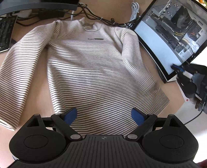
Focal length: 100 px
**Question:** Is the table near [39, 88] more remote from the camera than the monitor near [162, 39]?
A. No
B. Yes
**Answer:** A

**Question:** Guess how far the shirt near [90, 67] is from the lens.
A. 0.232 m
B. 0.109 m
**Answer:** A

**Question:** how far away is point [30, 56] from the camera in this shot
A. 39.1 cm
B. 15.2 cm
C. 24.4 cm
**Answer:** B

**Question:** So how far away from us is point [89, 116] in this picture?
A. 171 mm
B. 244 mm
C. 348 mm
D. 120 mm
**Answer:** A

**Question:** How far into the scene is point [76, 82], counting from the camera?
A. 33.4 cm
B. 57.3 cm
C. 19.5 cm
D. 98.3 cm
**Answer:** C

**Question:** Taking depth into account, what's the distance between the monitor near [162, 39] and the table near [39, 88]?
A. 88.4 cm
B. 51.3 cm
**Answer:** B

